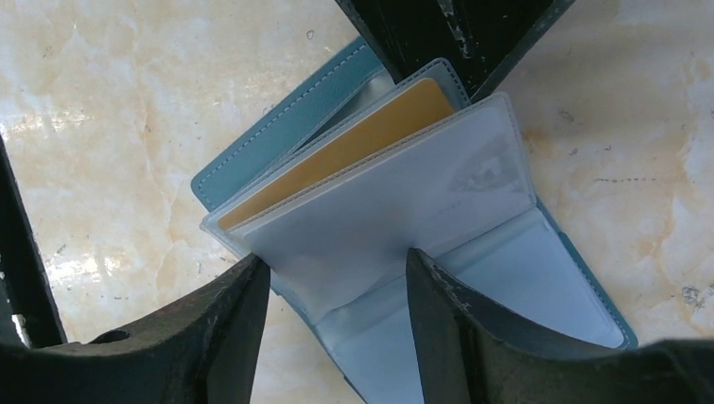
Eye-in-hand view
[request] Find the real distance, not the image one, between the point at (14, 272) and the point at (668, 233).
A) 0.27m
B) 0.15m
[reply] A)
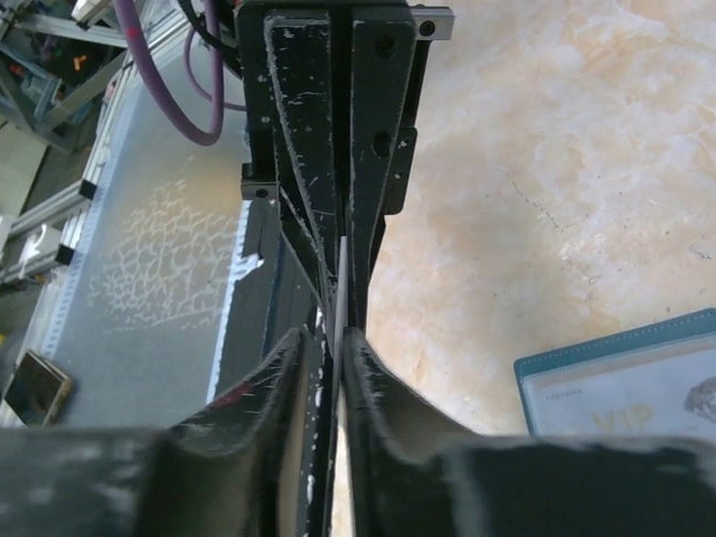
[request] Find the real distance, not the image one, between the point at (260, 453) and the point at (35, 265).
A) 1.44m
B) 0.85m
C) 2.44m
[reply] B)
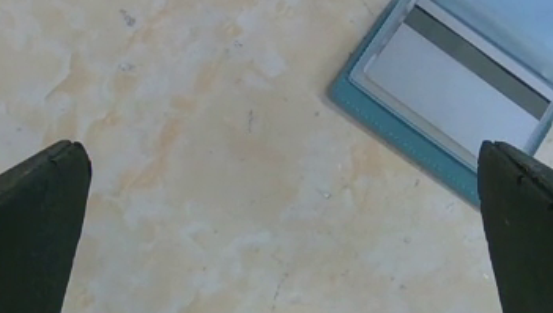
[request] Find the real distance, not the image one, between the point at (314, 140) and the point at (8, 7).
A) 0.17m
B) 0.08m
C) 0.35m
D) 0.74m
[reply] A)
